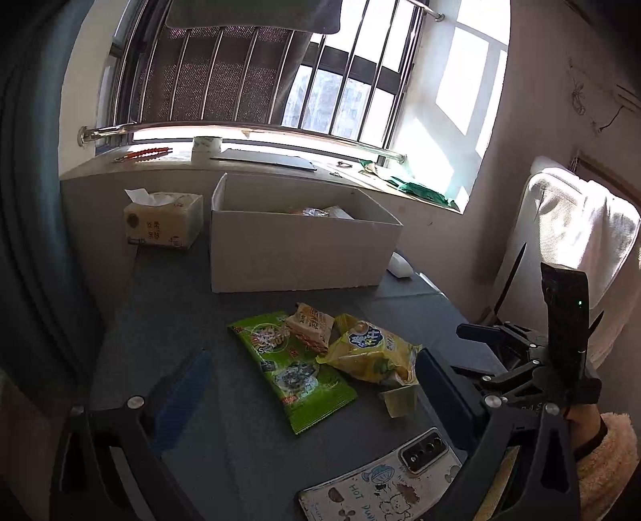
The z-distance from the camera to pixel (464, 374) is 15.2 centimeters.
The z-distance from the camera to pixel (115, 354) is 19.4 centimeters.
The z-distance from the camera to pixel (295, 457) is 17.1 centimeters.
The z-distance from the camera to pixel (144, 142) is 71.9 centimeters.
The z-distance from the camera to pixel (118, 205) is 39.5 centimeters.
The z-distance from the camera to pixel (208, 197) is 46.5 centimeters.
